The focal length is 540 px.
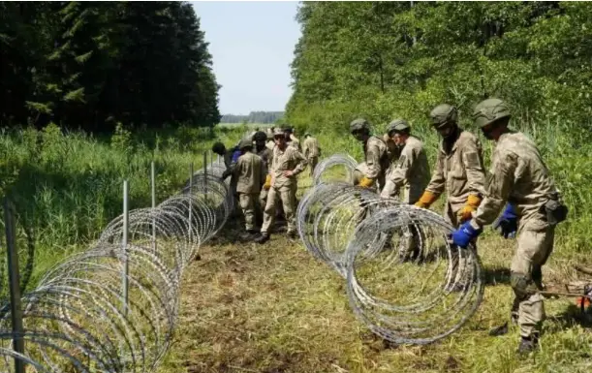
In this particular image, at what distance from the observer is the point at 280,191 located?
926 cm

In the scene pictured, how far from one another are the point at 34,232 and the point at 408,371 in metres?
5.40

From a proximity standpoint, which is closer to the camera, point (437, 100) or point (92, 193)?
point (92, 193)

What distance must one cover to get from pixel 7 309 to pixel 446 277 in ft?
14.0

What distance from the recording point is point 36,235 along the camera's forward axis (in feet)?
23.9

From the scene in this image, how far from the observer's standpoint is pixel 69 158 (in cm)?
1369

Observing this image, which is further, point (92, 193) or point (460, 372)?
point (92, 193)

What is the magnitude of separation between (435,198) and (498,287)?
120 centimetres

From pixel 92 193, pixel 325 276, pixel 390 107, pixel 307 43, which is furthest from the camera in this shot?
pixel 307 43

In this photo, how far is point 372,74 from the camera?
72.5ft

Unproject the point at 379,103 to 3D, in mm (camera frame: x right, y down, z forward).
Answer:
(2733, -2733, 17688)

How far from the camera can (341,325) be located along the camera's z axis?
537 centimetres

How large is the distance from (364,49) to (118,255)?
18.5 m

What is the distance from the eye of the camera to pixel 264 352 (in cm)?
484

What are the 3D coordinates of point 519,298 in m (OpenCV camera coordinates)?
(1.84, 0.93, 4.44)

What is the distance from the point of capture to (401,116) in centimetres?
1527

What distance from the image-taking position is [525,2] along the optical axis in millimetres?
15641

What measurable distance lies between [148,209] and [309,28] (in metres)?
35.9

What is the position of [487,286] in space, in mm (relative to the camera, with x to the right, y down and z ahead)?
(2162, 1125, 6078)

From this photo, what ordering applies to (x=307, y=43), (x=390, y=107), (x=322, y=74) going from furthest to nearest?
(x=307, y=43), (x=322, y=74), (x=390, y=107)

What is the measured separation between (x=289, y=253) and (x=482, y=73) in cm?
765

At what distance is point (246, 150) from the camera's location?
9656 millimetres

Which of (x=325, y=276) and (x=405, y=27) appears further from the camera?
(x=405, y=27)
